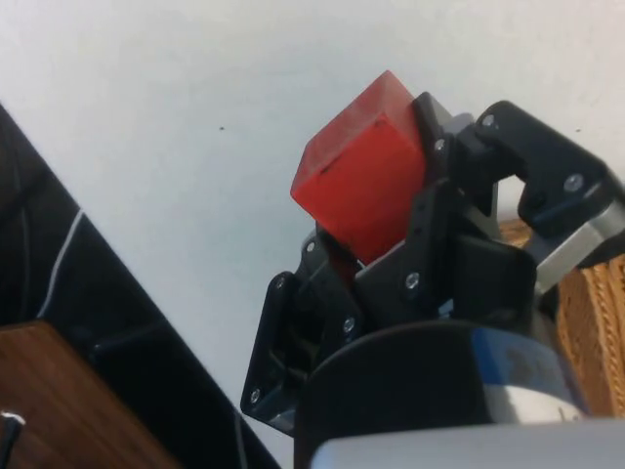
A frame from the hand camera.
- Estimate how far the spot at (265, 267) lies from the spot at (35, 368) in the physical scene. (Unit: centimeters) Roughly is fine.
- The distance is about 42 cm.
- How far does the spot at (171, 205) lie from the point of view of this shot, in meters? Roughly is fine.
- It's about 0.51 m away.
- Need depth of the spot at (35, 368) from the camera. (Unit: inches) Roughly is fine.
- 31 in.
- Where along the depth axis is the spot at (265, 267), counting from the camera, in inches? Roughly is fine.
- Approximately 21 in.
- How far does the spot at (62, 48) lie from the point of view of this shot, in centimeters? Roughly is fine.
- Roughly 43 cm from the viewpoint.
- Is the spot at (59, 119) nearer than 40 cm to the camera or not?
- No.
